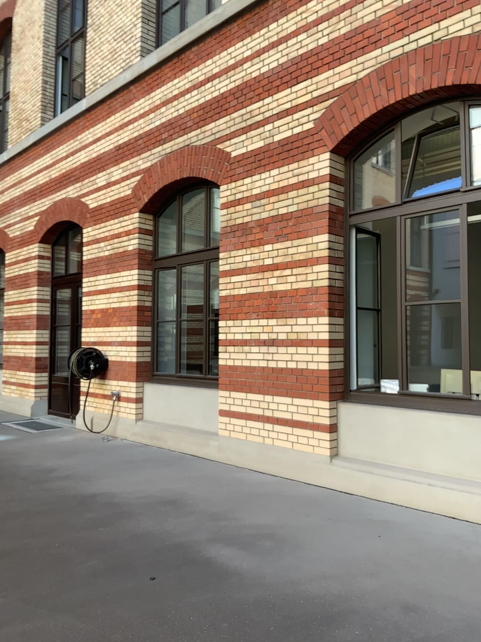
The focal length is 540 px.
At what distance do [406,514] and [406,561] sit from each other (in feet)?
2.86

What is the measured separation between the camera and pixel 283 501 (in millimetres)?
4484

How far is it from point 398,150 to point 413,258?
1050 millimetres

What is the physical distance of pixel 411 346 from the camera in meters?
4.76

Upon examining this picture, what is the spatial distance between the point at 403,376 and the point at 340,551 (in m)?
1.83

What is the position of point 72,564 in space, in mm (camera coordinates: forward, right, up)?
(3316, -1039, -1506)

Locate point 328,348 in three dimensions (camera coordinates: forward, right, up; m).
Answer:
(4.96, 0.80, -0.27)

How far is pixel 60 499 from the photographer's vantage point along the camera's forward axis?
4543mm

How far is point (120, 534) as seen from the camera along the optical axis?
3.78m

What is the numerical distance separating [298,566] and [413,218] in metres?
3.03

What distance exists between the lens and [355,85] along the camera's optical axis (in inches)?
196

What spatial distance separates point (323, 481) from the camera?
16.0 feet

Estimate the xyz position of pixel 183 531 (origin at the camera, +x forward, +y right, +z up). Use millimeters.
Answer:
(3826, -416, -1507)

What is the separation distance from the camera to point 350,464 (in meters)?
4.84

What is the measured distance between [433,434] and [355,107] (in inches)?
116

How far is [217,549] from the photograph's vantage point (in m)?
3.52

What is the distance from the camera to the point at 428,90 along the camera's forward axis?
4.37 m
